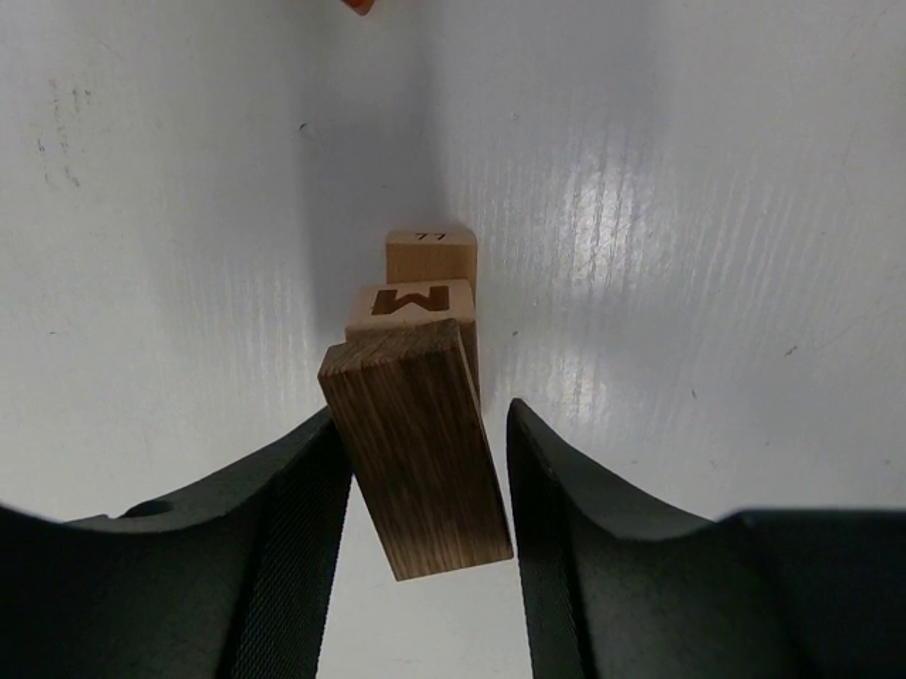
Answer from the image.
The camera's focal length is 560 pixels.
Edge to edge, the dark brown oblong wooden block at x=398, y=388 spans 2.9 cm.
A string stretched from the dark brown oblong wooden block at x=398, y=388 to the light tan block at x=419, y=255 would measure 5.0 cm.
